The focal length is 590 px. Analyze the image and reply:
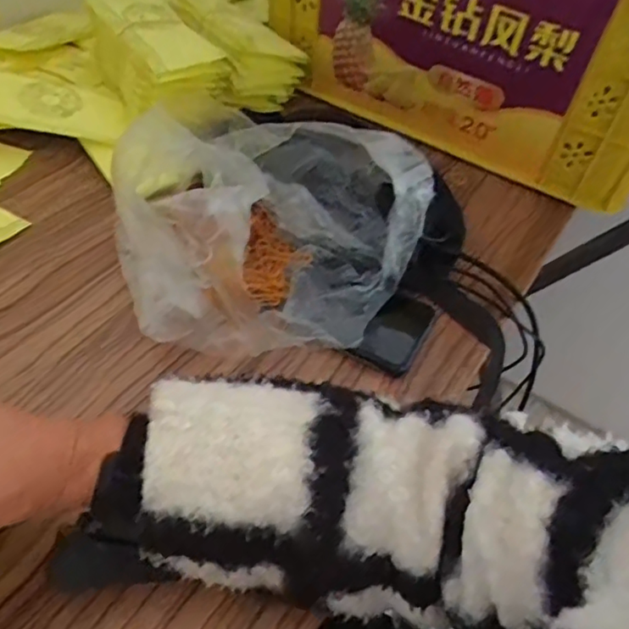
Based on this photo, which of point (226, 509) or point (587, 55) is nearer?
point (226, 509)

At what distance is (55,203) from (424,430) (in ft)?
1.355

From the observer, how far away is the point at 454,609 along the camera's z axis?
0.301m

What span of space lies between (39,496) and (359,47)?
1.800ft

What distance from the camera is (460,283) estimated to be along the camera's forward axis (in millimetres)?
508

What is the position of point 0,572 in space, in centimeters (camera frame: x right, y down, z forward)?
(-18.0, 14.8, 33.5)

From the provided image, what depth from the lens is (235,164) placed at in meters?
0.427

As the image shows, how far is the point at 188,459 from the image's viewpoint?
288 millimetres

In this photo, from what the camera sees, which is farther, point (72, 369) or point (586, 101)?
point (586, 101)

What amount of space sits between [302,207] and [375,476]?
242 mm

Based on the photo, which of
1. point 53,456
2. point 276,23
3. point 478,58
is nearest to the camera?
point 53,456

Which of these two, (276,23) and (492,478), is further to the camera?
(276,23)

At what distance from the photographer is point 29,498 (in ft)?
0.898

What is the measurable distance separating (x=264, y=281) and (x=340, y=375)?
3.80 inches

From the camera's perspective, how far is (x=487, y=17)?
21.06 inches

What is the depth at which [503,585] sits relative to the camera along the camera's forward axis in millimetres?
272

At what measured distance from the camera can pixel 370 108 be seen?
0.680 metres

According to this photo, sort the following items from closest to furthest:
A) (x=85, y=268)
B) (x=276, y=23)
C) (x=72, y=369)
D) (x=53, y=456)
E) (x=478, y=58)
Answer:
(x=53, y=456) < (x=72, y=369) < (x=85, y=268) < (x=478, y=58) < (x=276, y=23)

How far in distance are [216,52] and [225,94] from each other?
0.139 ft

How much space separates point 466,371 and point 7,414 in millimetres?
327

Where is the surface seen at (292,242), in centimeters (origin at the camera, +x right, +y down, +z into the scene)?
(-1.9, -6.3, 51.7)

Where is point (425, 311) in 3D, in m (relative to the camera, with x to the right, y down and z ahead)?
(0.095, -0.003, 0.498)

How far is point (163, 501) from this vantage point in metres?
0.279
